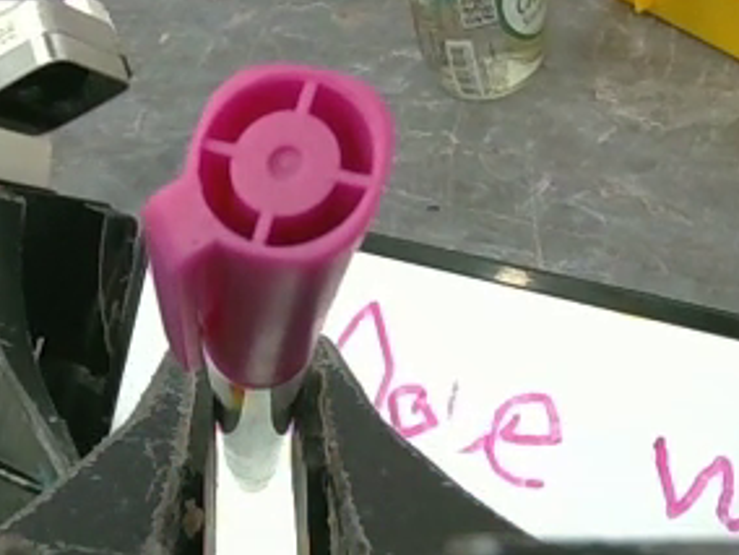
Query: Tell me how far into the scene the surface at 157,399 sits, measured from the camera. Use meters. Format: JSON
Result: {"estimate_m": 0.122}
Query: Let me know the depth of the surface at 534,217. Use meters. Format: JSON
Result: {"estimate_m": 0.466}
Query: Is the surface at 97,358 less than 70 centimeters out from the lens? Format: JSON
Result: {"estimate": true}
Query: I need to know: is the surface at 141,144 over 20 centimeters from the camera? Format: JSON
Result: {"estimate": true}
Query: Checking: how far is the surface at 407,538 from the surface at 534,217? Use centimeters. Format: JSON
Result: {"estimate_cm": 39.1}
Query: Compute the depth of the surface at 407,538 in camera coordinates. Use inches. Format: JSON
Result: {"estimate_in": 3.3}
